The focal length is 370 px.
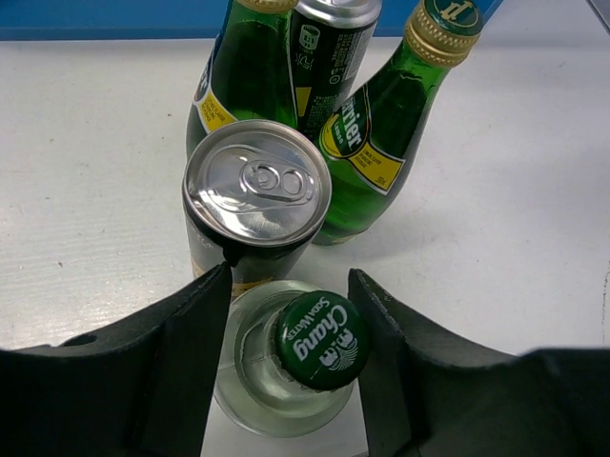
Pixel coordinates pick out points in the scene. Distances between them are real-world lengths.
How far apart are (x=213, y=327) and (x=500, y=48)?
1.644ft

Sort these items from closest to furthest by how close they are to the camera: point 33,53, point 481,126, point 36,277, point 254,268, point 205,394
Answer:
point 205,394, point 254,268, point 36,277, point 33,53, point 481,126

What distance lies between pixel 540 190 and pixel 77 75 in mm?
442

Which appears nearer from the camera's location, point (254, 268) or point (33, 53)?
point (254, 268)

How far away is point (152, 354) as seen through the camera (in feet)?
0.252

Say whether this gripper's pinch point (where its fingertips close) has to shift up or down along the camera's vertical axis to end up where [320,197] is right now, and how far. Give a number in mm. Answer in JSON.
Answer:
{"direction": "up", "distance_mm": 31}

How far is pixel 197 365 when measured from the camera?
0.109m

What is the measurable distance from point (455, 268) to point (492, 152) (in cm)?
14.5

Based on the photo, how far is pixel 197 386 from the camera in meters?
0.109

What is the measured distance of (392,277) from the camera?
0.987ft

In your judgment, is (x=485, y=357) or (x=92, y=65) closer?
(x=485, y=357)

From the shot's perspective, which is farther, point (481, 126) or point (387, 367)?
point (481, 126)

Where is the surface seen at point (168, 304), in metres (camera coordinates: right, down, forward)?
(-0.037, 0.020, 0.101)

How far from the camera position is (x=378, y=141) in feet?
0.612

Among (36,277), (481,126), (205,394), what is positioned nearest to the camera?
(205,394)

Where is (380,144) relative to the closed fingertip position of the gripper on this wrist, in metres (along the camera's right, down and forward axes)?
(0.045, -0.061, 0.038)

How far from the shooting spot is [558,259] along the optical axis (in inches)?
13.68

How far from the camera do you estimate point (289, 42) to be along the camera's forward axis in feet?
0.546

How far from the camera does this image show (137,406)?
0.070 metres

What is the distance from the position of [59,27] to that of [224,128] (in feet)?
0.869

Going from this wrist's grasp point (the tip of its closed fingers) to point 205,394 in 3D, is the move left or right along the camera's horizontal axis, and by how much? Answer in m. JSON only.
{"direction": "left", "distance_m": 0.025}

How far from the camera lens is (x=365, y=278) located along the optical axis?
0.430ft

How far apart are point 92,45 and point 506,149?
1.337 ft

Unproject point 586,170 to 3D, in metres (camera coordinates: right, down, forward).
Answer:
(0.311, -0.066, 0.405)

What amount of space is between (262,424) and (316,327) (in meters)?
0.056

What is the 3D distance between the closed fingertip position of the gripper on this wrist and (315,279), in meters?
0.138

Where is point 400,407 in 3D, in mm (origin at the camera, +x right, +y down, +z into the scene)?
(19, 35, 73)
